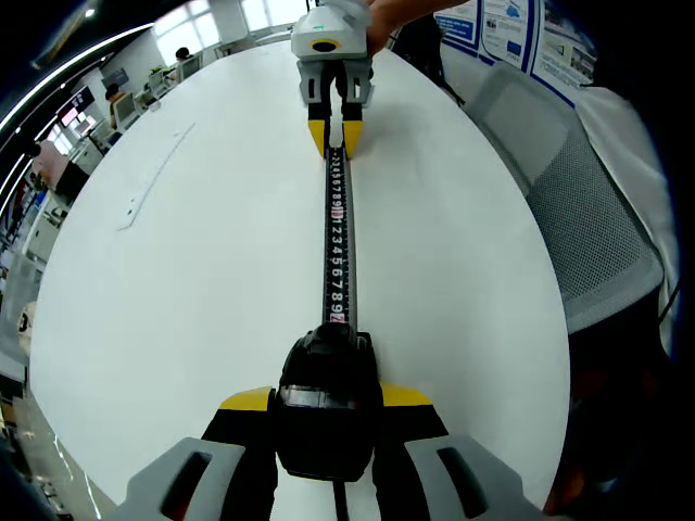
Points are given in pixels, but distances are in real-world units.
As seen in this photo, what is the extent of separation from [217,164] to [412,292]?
313mm

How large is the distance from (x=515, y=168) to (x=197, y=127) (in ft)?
2.035

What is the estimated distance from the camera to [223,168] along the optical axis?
27.5 cm

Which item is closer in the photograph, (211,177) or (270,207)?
(270,207)

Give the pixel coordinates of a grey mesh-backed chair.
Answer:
(586,217)

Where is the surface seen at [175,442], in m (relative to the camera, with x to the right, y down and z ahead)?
(-0.154, 0.162, 0.138)

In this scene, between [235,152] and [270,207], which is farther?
[235,152]

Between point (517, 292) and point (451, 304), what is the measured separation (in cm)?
8.1

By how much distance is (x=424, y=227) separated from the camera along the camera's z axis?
20.8cm

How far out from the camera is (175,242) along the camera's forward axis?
0.752 ft

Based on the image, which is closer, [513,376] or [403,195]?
[513,376]

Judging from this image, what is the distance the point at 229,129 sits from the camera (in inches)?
12.93

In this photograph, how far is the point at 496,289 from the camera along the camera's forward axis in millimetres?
177

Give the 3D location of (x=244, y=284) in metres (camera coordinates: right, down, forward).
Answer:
(-0.081, 0.009, 0.198)

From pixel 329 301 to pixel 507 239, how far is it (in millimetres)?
202

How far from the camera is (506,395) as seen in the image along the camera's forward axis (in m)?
0.137

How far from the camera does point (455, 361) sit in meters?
0.157

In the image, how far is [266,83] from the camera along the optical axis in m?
0.436
